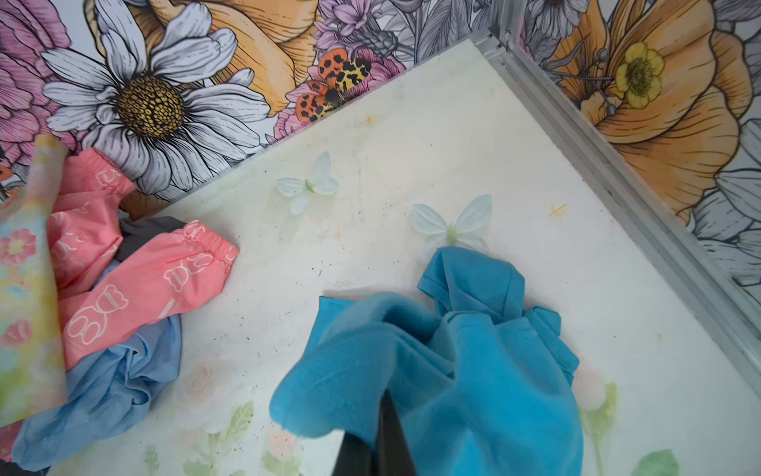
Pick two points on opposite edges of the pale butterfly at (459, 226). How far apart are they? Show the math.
Actual size ≈ 8.3 cm
Endpoints: (421, 232), (487, 223)
Apparent size = √((487 - 421)² + (232 - 223)²) = 67 px
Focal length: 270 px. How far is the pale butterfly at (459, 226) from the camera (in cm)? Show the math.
Depth = focal length · actual size / apparent size = 270 · 8.3 / 67 = 33.4 cm
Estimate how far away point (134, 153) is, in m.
0.45
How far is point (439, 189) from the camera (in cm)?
37.2
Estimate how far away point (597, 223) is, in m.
0.30
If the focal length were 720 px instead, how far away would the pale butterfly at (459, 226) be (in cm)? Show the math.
Depth = focal length · actual size / apparent size = 720 · 8.3 / 67 = 89.2 cm
